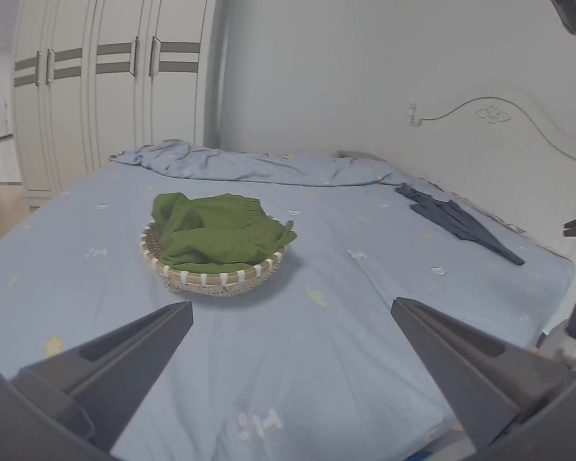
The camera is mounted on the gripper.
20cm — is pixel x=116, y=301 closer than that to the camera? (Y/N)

N.

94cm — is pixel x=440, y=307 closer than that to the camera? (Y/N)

Y.

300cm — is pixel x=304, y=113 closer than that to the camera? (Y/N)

Y.

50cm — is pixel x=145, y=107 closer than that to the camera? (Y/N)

N.

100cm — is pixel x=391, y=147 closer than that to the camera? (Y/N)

N.

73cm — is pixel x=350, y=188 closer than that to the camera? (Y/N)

N.

